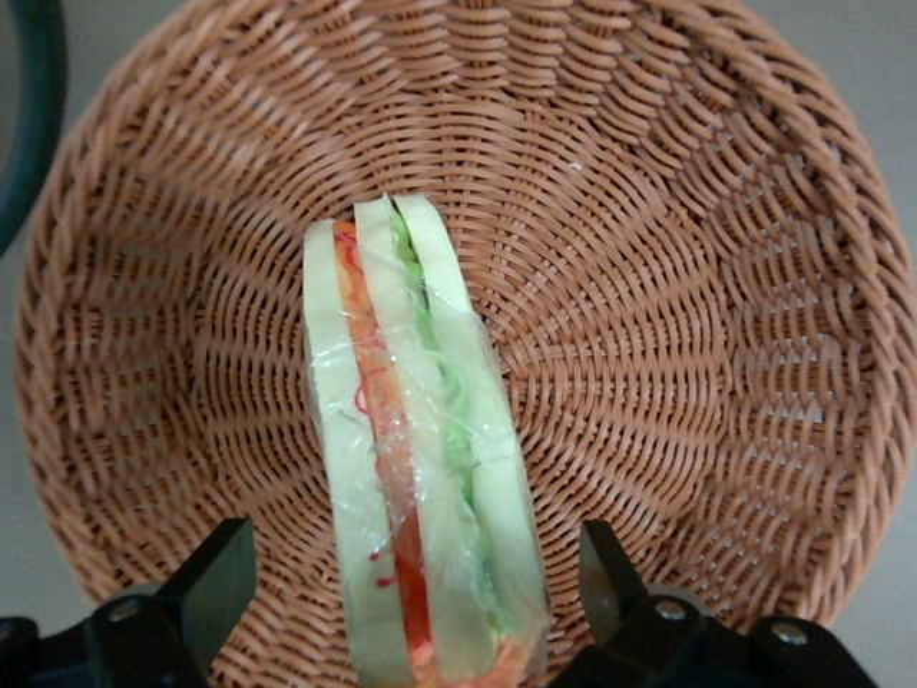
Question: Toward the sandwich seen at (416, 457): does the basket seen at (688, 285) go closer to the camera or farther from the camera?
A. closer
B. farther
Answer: A.

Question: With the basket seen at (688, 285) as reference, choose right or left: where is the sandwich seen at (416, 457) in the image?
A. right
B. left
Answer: B.

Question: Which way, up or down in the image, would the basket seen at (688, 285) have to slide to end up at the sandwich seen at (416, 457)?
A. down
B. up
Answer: A.

